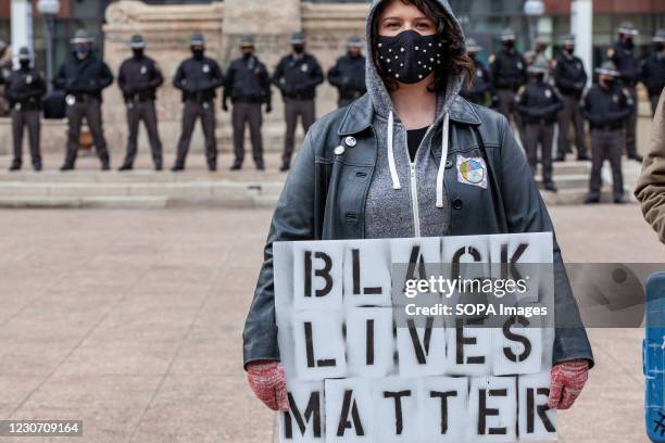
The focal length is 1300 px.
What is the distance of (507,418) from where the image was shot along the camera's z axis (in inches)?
135

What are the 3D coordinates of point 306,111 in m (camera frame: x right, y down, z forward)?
(-0.39, -1.68, 19.77)

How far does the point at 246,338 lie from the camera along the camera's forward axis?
11.4 feet

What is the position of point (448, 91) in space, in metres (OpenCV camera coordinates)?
(0.33, -0.37, 3.67)

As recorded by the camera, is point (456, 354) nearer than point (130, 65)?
Yes

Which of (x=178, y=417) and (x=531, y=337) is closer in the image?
(x=531, y=337)

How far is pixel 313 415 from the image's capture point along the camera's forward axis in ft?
11.4

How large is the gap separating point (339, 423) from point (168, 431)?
275 centimetres

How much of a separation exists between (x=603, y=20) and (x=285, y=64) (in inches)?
1287

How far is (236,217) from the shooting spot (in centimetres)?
1623

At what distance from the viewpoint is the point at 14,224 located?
51.0 ft

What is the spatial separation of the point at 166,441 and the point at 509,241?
2.90 metres

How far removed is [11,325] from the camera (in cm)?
872

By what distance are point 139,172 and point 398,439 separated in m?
16.2

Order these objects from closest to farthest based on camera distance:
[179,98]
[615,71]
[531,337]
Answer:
[531,337] < [615,71] < [179,98]

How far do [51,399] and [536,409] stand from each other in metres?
3.80

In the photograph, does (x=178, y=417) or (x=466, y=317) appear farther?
(x=178, y=417)

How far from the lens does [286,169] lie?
63.1ft

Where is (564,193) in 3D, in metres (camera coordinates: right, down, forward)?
(3.22, -0.38, 18.08)

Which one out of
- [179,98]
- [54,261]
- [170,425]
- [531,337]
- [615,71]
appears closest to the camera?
[531,337]

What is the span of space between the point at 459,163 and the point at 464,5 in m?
43.7

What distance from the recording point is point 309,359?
3.46 metres

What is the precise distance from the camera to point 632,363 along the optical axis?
7520 millimetres
